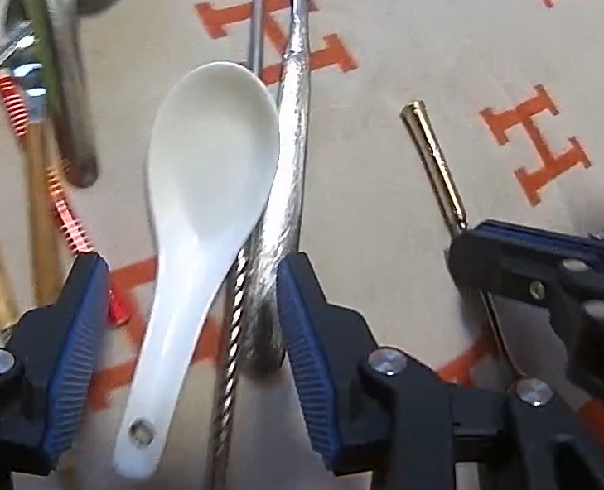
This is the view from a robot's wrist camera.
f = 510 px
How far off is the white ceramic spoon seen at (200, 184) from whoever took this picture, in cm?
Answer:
Approximately 15.2 centimetres
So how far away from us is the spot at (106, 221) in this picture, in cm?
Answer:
Approximately 14.9 centimetres
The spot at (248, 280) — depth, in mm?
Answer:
Approximately 156 millimetres
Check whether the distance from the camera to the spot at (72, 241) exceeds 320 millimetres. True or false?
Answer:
False
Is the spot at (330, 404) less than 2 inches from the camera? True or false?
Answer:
False
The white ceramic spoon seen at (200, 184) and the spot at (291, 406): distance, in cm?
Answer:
Approximately 7.5 centimetres
